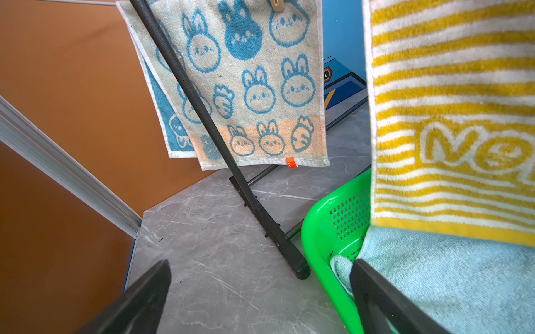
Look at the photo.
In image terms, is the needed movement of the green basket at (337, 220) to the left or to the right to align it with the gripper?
left
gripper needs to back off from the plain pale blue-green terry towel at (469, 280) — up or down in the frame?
up
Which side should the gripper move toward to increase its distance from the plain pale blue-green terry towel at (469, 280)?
left
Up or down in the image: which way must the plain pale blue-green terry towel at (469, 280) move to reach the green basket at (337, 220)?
up
